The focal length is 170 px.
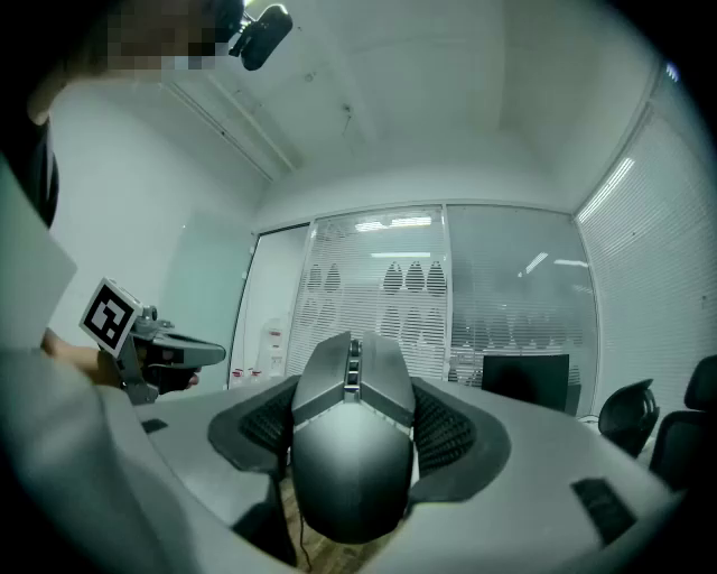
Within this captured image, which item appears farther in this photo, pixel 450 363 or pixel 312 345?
pixel 312 345

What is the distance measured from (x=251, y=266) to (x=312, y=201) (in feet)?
3.484

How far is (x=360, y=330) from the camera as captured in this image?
1231mm

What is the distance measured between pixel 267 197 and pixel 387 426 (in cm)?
279.4

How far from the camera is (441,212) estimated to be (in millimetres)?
1206

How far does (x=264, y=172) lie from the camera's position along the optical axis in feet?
6.281

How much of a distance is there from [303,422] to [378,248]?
4.421 feet

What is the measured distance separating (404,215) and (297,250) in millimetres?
1086

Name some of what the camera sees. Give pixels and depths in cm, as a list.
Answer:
- dark grey wired mouse (353, 438): 6.6 cm

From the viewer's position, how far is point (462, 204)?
115.6 cm

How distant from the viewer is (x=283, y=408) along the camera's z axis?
0.075 m

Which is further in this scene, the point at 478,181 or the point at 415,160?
the point at 415,160

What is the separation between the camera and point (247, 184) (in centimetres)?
177.5

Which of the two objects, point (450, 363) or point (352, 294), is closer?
point (450, 363)

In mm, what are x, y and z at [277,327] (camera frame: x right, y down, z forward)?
(-787, 354, 1519)

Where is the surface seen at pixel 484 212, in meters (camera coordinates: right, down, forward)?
(0.988, -0.621, 1.082)

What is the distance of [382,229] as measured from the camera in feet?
4.480

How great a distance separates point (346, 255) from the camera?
56.10 inches
